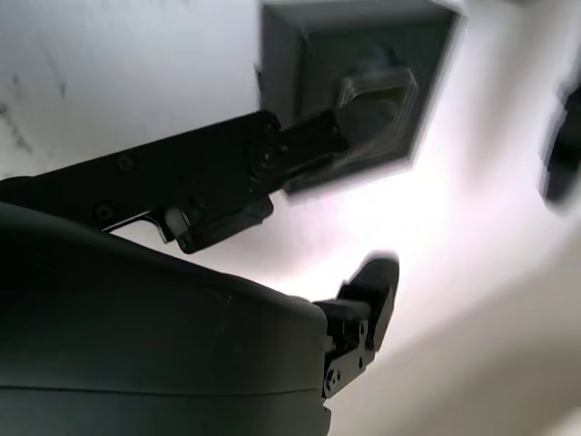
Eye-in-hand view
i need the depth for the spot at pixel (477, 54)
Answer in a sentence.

The spot at pixel (477, 54) has a depth from the camera of 24.0 centimetres.

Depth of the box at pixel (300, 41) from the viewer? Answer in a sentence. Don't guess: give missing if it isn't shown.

Relative to the camera, the box at pixel (300, 41) sits at a depth of 13.3 centimetres.

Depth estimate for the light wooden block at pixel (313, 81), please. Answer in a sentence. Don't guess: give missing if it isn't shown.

missing

